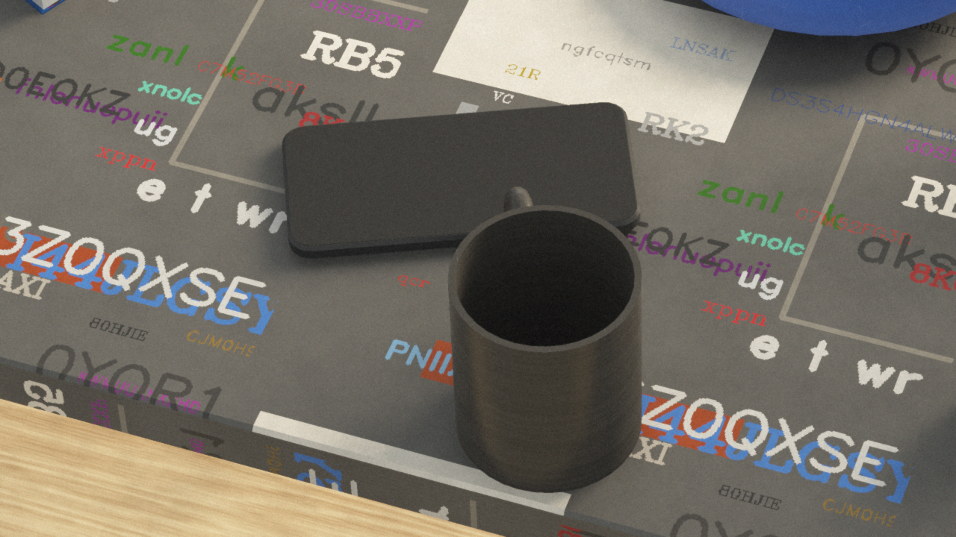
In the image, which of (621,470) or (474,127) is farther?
(474,127)

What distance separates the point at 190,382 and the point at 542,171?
190 mm

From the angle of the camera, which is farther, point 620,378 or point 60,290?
point 60,290

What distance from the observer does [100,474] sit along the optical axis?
9.019ft

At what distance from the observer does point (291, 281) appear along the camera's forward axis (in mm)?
1749

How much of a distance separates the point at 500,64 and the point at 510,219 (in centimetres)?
19.8

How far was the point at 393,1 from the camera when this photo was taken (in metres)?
1.860

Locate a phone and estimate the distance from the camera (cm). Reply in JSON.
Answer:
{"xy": [451, 175], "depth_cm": 177.6}

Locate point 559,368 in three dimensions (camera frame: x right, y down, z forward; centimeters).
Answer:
(3.3, 4.1, 160.6)

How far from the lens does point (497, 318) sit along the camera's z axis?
1.690 metres

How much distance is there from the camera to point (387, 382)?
1.710 m

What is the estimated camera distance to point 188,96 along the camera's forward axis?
5.985 ft

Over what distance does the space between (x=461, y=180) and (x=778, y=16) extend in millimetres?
172

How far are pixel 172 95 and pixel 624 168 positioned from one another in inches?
8.45

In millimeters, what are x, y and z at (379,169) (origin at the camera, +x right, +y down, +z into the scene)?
(-44, -44, 1780)

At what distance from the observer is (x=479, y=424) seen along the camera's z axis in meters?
1.653

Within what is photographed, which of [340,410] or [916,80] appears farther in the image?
[916,80]

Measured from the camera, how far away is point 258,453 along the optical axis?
67.23 inches
